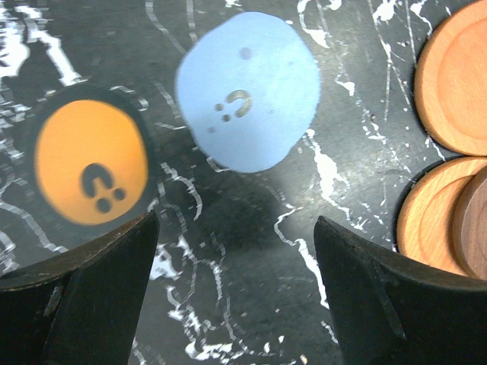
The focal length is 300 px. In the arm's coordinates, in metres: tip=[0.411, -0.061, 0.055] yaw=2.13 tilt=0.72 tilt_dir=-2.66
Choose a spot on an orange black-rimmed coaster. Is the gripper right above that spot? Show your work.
Orange black-rimmed coaster: at (92, 165)
Going straight down, the gripper lands at: (231, 205)
Error right in the picture ≈ -0.083 m
Error up in the picture ≈ 0.025 m
Picture right, in the arm's axes = (cos(yaw), sin(yaw)) = (cos(2.13), sin(2.13)) = (-0.531, 0.848)
Picture up, in the arm's axes = (-sin(yaw), cos(yaw)) = (-0.848, -0.531)
Move = error right * picture right + error up * picture up = -0.083 * (-0.531, 0.848) + 0.025 * (-0.848, -0.531) = (0.023, -0.084) m
New position = tip + move = (0.411, -0.061) + (0.023, -0.084) = (0.434, -0.145) m
Distance to move = sqrt(0.023^2 + (-0.084)^2) = 0.087 m
Lined up (within 0.02 m)? 0.087 >= 0.02, so no
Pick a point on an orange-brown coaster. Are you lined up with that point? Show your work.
Orange-brown coaster: at (469, 227)
Going straight down, the gripper lands at: (231, 205)
Error right in the picture ≈ 0.144 m
Error up in the picture ≈ -0.012 m
Picture right, in the arm's axes = (cos(yaw), sin(yaw)) = (cos(2.13), sin(2.13)) = (-0.531, 0.848)
Picture up, in the arm's axes = (-sin(yaw), cos(yaw)) = (-0.848, -0.531)
Move = error right * picture right + error up * picture up = 0.144 * (-0.531, 0.848) + (-0.012) * (-0.848, -0.531) = (-0.066, 0.128) m
New position = tip + move = (0.411, -0.061) + (-0.066, 0.128) = (0.345, 0.067) m
Distance to move = sqrt((-0.066)^2 + 0.128^2) = 0.144 m
Lined up (within 0.02 m)? 0.144 >= 0.02, so no
